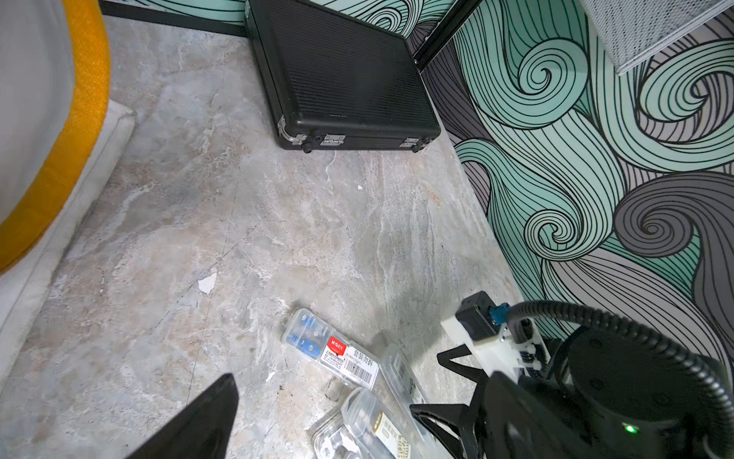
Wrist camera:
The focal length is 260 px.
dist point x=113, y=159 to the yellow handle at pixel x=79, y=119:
106 millimeters
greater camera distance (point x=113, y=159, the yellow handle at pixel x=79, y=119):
point x=113, y=159
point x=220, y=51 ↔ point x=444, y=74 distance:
512 millimeters
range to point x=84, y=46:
154 millimeters
